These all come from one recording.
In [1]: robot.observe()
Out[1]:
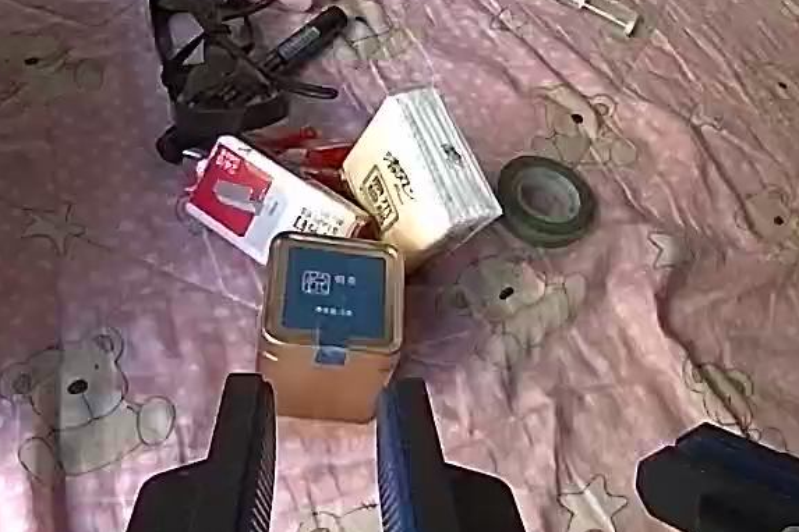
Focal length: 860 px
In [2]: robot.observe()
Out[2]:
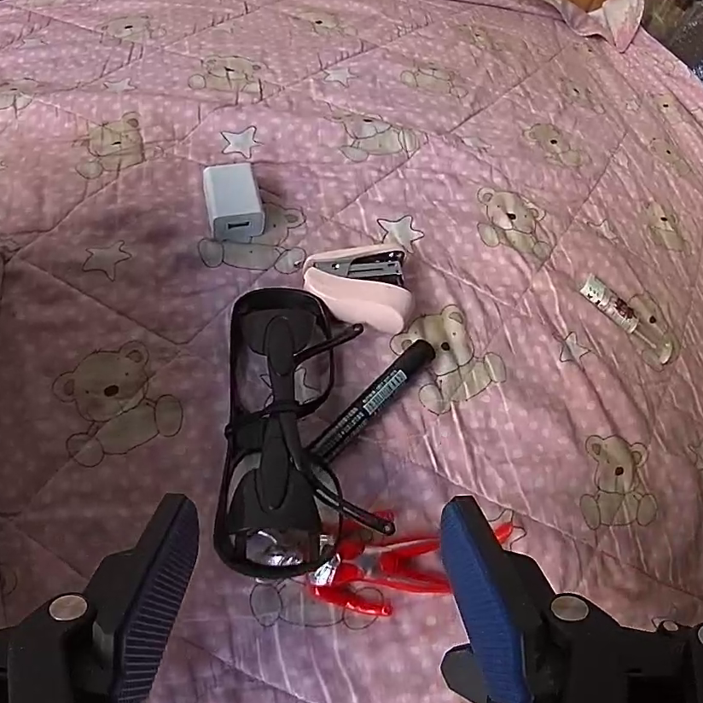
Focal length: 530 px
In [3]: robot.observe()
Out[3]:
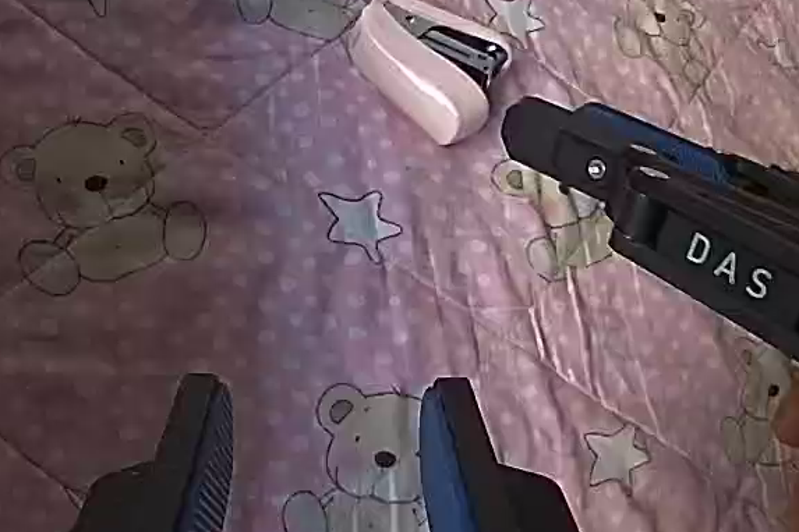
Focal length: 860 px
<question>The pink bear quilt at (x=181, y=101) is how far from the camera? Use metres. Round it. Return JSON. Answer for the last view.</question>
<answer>{"result_m": 0.29}</answer>
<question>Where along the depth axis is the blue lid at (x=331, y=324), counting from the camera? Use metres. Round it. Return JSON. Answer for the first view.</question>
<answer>{"result_m": 0.28}</answer>
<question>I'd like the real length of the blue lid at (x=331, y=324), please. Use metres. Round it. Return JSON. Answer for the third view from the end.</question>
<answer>{"result_m": 0.07}</answer>
